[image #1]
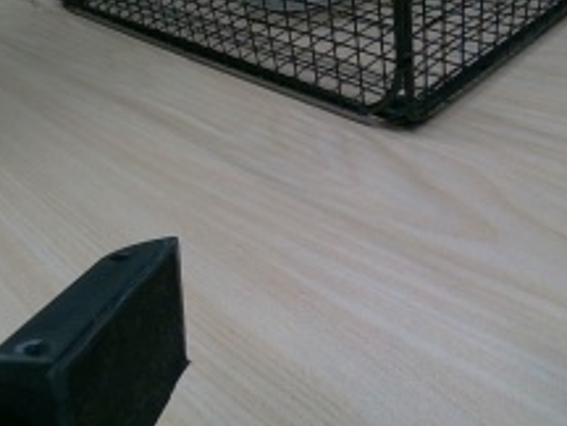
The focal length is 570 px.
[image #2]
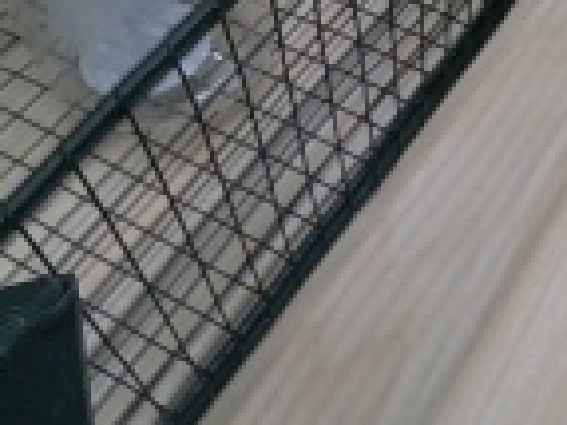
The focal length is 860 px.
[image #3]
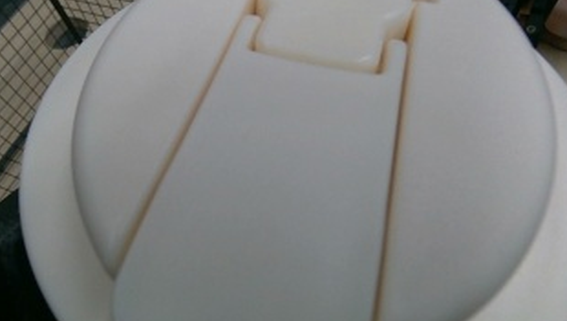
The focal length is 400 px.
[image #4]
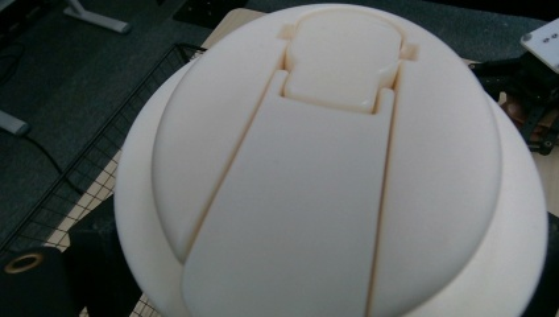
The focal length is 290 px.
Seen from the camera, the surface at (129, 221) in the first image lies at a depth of 22.2 cm.
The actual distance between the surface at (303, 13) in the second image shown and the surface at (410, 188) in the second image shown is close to 8.1 cm.
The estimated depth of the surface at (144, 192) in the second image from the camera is 26.4 cm.
